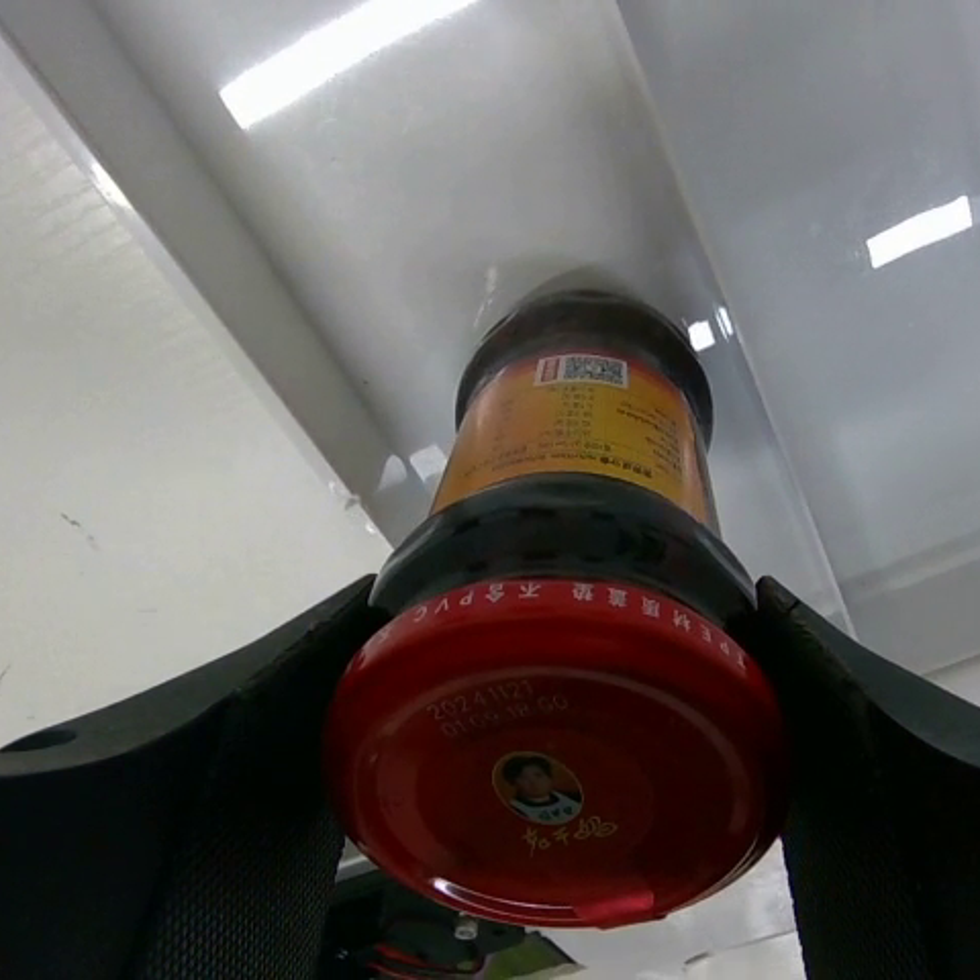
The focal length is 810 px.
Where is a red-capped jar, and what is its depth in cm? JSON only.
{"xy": [554, 740], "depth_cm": 10.1}
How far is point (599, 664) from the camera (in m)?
0.094
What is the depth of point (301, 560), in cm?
25.7
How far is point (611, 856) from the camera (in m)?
0.112
